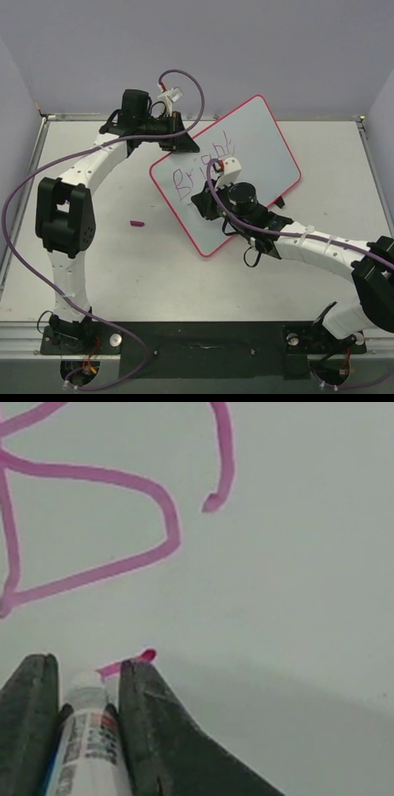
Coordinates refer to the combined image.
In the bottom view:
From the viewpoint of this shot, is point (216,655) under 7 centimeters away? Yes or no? No
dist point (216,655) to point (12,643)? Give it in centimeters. 4.5 centimeters
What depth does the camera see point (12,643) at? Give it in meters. 0.184 meters
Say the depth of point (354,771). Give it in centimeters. 19.0 centimeters
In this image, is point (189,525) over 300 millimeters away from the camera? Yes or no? No
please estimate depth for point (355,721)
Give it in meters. 0.186 meters
